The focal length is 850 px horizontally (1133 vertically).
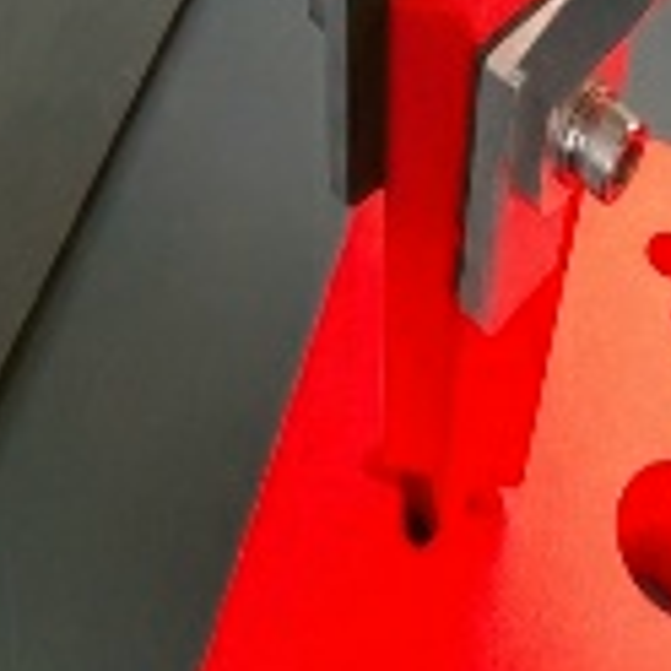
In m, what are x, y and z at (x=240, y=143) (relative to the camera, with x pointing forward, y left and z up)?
(0.356, 0.039, 0.059)

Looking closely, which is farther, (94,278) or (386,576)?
(94,278)

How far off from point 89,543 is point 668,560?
17.7 centimetres

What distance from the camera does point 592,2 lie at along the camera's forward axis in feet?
0.334

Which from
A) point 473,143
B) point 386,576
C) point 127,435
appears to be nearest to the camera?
point 473,143

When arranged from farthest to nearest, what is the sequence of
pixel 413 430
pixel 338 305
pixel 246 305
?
pixel 246 305 → pixel 338 305 → pixel 413 430

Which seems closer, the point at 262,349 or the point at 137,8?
the point at 262,349

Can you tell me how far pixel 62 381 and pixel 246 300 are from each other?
2.67 inches

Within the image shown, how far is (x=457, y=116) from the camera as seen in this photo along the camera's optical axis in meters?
0.132

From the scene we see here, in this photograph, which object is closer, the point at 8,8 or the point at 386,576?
the point at 386,576

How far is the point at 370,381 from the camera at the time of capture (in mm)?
237

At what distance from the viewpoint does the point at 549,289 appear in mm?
156

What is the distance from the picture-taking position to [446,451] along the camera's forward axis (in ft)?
0.565

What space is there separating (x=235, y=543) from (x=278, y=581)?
6.3 centimetres

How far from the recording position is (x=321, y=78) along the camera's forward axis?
375mm

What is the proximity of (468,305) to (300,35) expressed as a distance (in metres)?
0.272

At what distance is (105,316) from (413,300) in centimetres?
18.6

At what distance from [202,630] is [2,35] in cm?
18.1

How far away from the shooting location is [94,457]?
28.7 centimetres

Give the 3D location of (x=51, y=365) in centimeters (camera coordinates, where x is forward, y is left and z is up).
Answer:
(30.5, 10.0, -0.8)

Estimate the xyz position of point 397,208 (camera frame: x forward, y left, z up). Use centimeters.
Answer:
(14.7, -1.1, 1.6)

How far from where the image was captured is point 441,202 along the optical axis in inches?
5.54

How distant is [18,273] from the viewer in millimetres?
308
